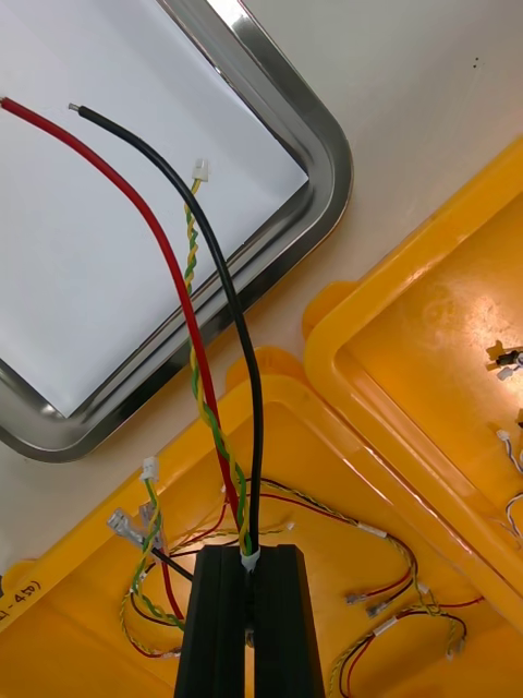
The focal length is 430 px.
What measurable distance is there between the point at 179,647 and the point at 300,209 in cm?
35.3

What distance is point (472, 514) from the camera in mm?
236

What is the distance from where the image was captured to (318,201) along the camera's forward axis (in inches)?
8.75

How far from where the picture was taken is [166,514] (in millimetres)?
308

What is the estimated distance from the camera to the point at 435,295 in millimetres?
260

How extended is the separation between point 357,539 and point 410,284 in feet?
0.696

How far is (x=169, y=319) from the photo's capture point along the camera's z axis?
0.260 m

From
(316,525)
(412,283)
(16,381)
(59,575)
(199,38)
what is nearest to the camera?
(412,283)

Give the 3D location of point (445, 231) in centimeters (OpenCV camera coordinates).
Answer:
(8.3, -5.1, 18.5)

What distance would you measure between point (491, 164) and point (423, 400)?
0.152 metres

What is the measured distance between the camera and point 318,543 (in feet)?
1.047

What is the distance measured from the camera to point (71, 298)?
25.7cm

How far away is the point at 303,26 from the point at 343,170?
80 millimetres

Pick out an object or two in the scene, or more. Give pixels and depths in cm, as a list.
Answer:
- metal tray (316,153): 21.5 cm

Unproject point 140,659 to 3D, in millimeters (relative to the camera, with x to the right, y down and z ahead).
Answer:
(-94, 261, 357)

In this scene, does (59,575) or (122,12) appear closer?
(122,12)

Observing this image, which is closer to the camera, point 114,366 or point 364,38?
point 364,38

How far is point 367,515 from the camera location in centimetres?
31.1
